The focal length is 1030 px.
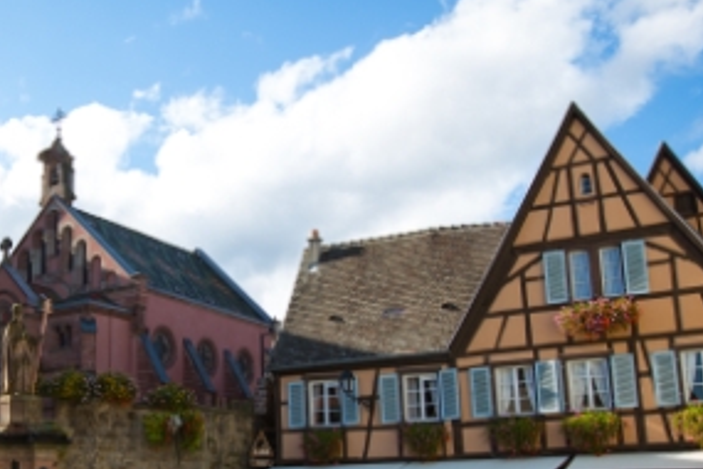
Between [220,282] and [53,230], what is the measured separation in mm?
9799

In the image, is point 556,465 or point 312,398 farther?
point 312,398

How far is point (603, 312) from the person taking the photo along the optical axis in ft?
84.8

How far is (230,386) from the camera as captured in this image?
148 feet

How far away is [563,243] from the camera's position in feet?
89.2

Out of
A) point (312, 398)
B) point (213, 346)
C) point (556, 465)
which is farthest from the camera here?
point (213, 346)

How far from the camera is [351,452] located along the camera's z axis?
92.8 ft

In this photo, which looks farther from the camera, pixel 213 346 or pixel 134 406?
pixel 213 346

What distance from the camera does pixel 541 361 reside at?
26.6m

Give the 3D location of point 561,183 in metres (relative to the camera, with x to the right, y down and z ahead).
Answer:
(5.21, -1.20, 27.68)

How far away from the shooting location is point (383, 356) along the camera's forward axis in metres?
28.5

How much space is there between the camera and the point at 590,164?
90.1 feet

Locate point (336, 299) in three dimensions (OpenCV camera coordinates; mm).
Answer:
(-494, 2021, 31594)

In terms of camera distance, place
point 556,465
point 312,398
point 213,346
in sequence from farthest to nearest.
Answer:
point 213,346
point 312,398
point 556,465

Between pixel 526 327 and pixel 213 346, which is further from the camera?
pixel 213 346

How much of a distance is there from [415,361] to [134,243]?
21916 millimetres

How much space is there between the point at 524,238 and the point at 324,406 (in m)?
7.11

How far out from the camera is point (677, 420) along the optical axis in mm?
24806

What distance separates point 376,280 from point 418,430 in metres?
5.99

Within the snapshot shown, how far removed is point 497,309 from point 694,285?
465 centimetres

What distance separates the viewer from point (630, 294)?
26.1 metres

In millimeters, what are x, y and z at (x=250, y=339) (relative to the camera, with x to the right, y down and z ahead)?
(-4868, 5051, 49070)

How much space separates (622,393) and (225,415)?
11.3 metres
